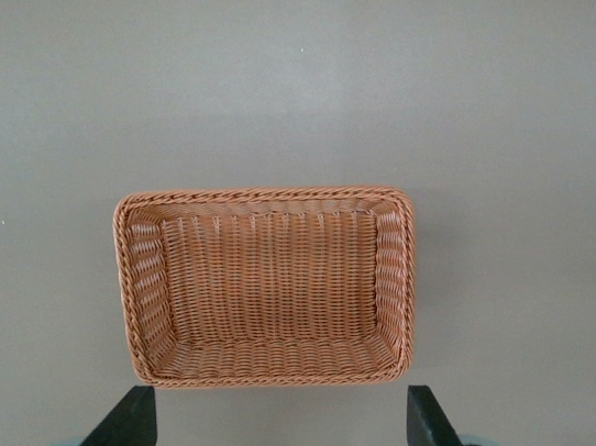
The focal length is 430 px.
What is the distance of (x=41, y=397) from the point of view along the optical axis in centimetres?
59.0

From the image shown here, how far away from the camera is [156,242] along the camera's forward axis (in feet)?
1.76

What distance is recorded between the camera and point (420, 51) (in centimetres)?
50.8

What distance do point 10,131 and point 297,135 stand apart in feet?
1.15

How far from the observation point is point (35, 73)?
51.8cm

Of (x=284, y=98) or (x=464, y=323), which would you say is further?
(x=464, y=323)

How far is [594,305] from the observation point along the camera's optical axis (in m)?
0.56

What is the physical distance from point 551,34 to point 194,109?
43.8 cm

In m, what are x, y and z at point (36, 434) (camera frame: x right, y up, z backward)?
(-0.369, -0.299, -0.599)

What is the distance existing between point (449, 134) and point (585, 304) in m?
0.30

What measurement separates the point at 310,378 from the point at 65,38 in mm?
499

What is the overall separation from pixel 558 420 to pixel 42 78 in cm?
82.0

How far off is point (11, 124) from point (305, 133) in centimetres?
35.9

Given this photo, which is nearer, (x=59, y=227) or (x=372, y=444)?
(x=59, y=227)

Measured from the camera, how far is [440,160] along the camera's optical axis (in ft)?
1.74

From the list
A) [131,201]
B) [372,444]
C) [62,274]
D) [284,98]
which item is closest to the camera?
[131,201]

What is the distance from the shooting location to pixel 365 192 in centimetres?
48.0

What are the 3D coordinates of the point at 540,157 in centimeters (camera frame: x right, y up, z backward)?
(30.5, 8.2, -52.7)

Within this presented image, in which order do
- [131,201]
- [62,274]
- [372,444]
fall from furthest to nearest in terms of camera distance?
[372,444]
[62,274]
[131,201]

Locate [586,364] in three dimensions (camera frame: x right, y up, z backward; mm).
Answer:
(403, -197, -573)

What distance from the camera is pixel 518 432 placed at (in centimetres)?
59.2

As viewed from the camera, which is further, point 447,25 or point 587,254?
point 587,254

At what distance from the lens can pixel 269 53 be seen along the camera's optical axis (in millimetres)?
511
